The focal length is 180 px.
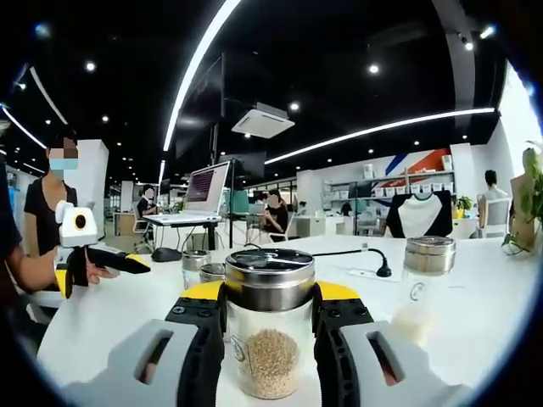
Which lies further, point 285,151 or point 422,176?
point 285,151

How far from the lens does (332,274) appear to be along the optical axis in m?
0.38

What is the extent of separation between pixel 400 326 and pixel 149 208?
392.2 cm

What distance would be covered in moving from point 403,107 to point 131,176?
8.51 m

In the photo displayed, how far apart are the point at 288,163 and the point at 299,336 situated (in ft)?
18.96

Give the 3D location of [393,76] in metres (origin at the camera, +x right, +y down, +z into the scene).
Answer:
(1.976, -2.029, 1.802)

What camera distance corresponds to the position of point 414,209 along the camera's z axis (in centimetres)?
79.0

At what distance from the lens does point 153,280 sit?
0.29 metres

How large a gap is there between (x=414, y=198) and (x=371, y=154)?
15.260 feet

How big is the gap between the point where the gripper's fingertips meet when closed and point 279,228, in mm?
2361

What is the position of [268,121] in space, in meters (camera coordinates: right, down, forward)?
(-0.022, -1.474, 3.007)

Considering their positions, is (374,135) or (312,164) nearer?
(374,135)

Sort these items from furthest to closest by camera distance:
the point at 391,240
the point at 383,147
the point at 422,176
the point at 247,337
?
the point at 383,147
the point at 422,176
the point at 391,240
the point at 247,337

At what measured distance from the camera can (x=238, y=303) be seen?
86mm

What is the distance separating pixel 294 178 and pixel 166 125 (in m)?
4.22

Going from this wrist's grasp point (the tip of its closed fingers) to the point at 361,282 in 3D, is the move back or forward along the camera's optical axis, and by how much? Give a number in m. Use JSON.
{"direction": "forward", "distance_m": 0.179}

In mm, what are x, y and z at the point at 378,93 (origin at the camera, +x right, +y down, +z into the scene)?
(1972, -1985, 2348)

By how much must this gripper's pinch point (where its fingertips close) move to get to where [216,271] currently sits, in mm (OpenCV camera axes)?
(-64, 13, 38)

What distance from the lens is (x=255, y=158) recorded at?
201.2 cm

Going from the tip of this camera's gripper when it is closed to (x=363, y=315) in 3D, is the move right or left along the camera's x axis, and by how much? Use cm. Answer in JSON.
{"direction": "right", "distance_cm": 3.1}

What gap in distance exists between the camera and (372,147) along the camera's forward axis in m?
4.46

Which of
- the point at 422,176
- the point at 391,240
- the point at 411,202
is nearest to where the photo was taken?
the point at 391,240

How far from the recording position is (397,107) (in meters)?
2.54

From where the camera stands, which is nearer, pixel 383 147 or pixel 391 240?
pixel 391 240

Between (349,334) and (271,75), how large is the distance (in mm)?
3093

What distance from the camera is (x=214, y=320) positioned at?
0.208 ft

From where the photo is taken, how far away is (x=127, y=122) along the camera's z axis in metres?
2.94
